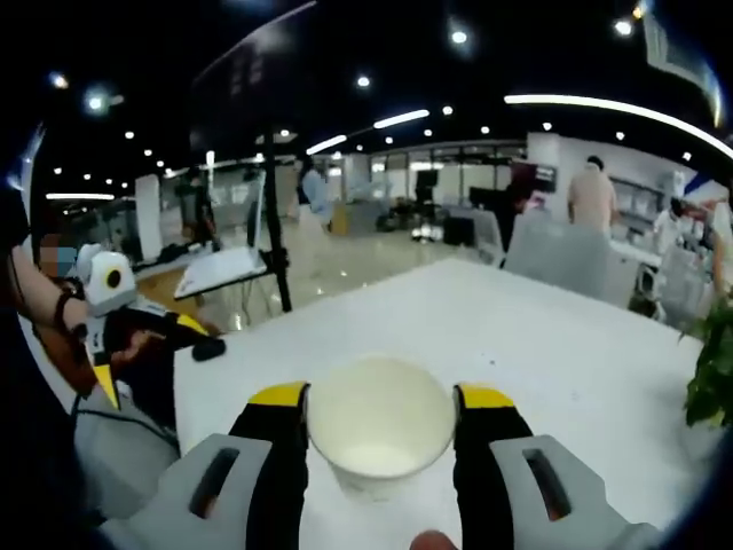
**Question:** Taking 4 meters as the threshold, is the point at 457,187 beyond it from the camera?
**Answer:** yes

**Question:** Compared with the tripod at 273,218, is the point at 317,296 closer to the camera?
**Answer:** no

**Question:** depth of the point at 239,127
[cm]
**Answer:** 48.4 centimeters

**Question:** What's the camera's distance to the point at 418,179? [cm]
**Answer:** 469.0 centimeters

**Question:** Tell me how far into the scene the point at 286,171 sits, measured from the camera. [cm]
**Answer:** 560.4 centimeters

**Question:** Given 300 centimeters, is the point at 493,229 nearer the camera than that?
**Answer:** yes

